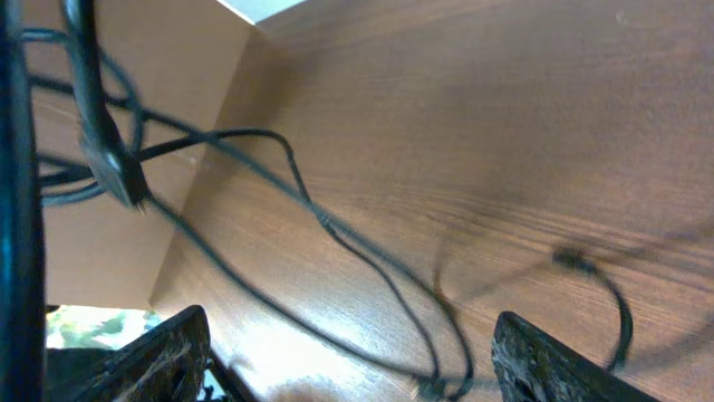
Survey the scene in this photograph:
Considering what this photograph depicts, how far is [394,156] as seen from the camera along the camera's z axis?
0.471 metres

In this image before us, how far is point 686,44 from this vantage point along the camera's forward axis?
0.281m

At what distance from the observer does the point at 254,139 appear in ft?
2.571

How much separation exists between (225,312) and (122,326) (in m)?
2.303

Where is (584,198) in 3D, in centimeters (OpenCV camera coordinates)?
(19.1, -0.1, 29.9)

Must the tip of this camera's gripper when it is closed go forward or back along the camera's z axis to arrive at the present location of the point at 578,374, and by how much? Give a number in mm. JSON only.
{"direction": "back", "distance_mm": 32}

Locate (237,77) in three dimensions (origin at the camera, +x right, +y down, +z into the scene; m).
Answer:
(-0.318, -0.329, 0.979)

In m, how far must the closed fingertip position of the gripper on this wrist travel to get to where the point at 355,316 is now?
0.359

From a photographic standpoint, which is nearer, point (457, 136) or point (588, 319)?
point (588, 319)

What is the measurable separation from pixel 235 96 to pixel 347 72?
17.83 inches

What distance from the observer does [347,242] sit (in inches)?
19.08

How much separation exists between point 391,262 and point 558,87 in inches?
9.79

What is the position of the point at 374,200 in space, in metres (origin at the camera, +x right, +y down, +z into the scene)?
(0.026, 0.002, 0.472)

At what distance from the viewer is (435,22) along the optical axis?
19.26 inches

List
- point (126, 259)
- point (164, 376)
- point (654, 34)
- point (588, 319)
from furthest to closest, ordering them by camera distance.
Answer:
point (126, 259) > point (654, 34) > point (588, 319) > point (164, 376)

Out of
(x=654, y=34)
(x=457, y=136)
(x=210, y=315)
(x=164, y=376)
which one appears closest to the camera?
(x=164, y=376)

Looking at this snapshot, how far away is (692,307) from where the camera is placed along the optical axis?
0.236 metres

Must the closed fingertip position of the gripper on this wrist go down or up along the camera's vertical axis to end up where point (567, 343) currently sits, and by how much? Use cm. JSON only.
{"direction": "down", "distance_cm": 7.7}

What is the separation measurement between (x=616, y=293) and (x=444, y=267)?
0.147m

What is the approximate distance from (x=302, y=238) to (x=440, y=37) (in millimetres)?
343

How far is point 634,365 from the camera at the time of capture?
24.7 centimetres

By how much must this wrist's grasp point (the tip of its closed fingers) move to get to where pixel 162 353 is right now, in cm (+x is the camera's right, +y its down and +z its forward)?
(-3.8, -0.4, -2.4)

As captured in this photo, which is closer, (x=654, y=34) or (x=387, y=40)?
(x=654, y=34)

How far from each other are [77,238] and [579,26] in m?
1.016

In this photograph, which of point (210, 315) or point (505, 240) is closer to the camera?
point (505, 240)

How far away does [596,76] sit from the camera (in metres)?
0.321

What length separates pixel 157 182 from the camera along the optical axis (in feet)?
3.027
